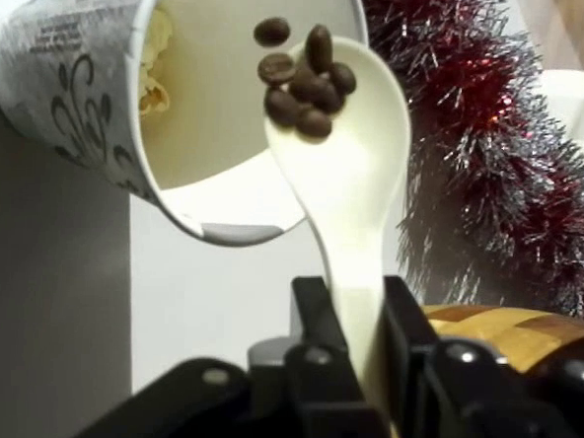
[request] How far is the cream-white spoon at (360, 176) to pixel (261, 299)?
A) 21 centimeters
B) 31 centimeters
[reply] A) 21 centimeters
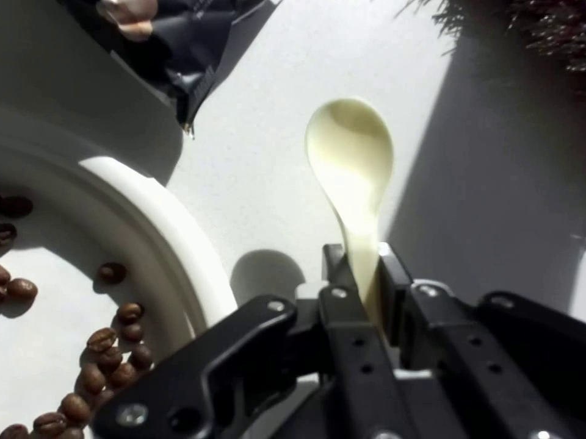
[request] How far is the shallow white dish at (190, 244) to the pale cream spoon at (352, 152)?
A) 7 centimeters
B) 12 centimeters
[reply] A) 7 centimeters
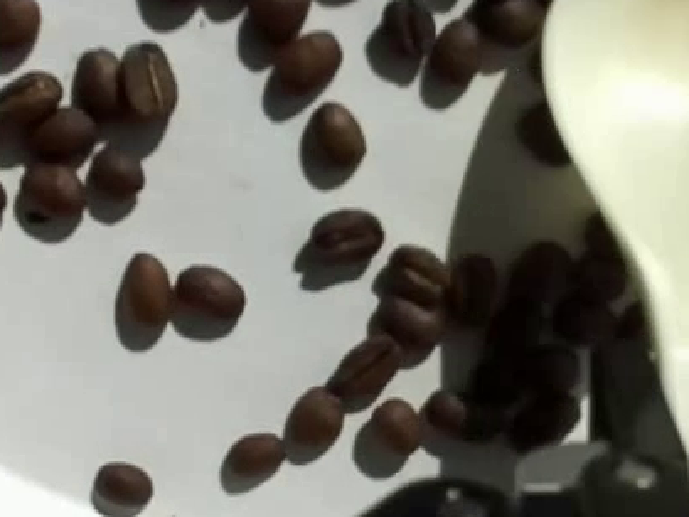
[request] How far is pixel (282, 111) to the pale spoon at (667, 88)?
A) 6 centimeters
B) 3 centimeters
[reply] A) 6 centimeters
